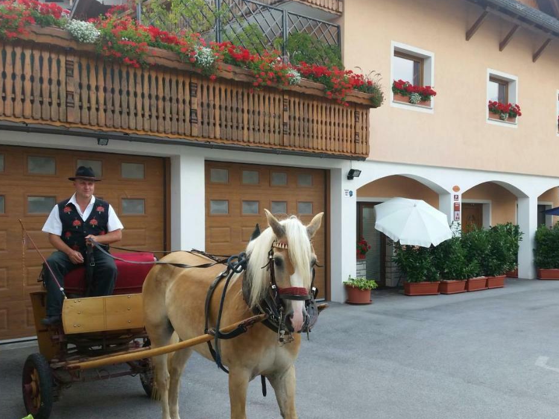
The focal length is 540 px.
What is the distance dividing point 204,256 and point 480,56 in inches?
481

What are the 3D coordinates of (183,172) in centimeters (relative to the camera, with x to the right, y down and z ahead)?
(-161, -61, 898)

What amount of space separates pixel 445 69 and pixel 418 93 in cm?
151

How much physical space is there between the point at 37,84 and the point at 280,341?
5.42 m

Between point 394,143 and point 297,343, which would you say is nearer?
point 297,343

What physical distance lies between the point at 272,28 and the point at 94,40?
557 centimetres

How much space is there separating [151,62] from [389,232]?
6554 mm

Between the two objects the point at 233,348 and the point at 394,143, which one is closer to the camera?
the point at 233,348

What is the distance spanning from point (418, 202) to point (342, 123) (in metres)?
3.16

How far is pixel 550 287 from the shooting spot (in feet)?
47.1

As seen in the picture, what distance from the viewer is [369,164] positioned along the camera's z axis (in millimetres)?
11941

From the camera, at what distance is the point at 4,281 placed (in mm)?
7569

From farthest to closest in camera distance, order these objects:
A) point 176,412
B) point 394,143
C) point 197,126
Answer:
point 394,143, point 197,126, point 176,412

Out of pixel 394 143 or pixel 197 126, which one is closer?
pixel 197 126

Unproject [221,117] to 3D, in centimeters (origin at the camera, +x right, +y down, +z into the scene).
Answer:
(-96, -152, 891)

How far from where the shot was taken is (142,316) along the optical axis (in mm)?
5059

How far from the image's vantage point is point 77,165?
8288mm

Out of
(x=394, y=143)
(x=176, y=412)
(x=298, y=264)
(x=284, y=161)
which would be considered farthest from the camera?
(x=394, y=143)

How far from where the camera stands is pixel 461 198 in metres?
14.2

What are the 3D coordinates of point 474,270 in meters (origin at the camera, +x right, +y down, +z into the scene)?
(4.89, 1.54, 13.31)

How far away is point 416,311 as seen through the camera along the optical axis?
34.6 feet

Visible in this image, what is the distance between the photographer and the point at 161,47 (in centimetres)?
821

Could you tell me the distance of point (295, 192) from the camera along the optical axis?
36.5 feet
